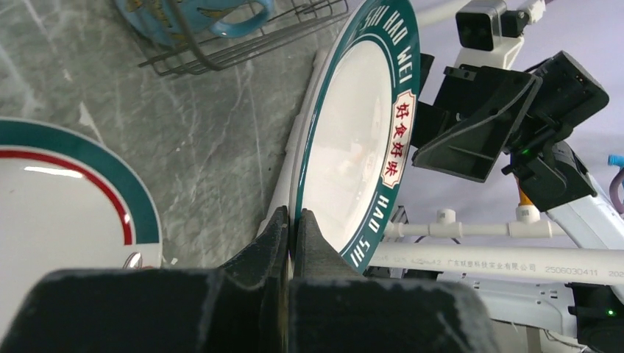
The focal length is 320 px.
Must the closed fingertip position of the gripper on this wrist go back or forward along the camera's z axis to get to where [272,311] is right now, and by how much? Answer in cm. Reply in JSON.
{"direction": "back", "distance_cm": 9.6}

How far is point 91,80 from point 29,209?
0.416 ft

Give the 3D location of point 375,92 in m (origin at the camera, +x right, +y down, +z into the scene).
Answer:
(0.048, -0.064, 0.235)

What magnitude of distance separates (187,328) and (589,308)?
586 millimetres

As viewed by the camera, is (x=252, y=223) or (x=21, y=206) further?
(x=252, y=223)

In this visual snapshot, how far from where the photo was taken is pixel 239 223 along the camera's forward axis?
414mm

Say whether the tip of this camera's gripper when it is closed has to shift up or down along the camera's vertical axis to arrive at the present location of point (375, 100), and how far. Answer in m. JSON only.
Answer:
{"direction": "up", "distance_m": 0.076}

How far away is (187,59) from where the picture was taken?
1.221 ft

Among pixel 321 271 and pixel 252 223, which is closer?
pixel 321 271

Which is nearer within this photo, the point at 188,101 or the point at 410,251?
the point at 410,251

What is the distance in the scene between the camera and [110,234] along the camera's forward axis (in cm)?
27.7

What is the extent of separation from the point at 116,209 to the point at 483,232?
62.6cm

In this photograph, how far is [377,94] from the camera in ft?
0.777

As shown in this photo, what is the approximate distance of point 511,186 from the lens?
71.5cm

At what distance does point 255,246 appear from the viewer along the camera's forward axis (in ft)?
0.313

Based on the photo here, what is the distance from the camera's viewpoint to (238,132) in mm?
428

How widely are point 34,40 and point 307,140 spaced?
0.280m

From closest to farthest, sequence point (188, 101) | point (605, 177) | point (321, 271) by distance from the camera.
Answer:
point (321, 271) < point (188, 101) < point (605, 177)

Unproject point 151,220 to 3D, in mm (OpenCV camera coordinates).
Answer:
(-149, 40, 294)

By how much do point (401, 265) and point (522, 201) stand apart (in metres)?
0.442

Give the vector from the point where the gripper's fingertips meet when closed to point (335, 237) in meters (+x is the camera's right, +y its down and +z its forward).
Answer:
(0.023, 0.024, 0.074)

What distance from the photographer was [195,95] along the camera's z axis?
0.380 meters

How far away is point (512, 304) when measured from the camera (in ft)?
1.608

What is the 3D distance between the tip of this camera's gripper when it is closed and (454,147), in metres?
0.190

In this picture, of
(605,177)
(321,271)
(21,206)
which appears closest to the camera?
(321,271)

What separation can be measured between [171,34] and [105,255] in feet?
0.691

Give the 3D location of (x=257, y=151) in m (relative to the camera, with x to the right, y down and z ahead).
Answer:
(-0.076, -0.039, 0.453)
